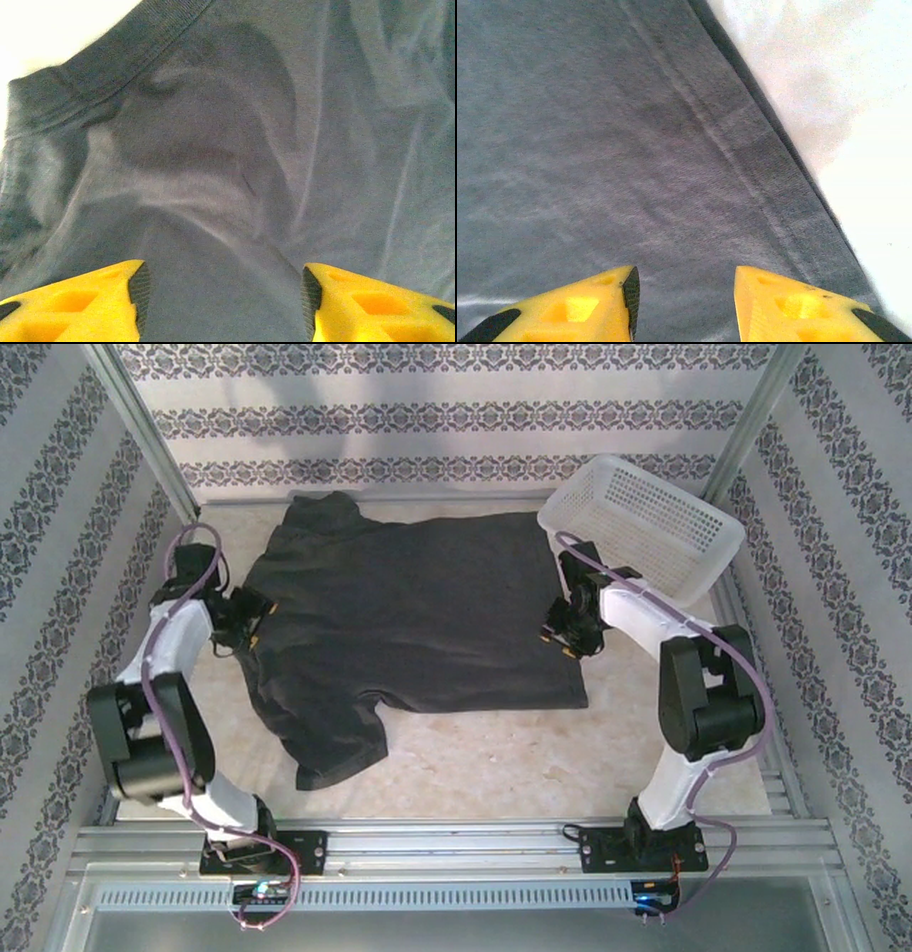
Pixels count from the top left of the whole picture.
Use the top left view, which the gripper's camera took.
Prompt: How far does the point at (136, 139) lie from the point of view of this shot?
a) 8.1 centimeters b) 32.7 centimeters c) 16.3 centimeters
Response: c

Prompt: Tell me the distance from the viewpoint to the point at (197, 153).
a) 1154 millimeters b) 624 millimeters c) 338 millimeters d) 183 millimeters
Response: d

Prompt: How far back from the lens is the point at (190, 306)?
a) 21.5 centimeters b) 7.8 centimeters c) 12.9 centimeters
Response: a

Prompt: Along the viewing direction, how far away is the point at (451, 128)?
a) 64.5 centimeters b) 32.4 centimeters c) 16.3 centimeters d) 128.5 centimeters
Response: b

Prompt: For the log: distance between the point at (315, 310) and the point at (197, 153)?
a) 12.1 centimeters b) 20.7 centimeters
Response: a

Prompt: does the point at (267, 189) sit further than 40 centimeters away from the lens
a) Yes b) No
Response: b

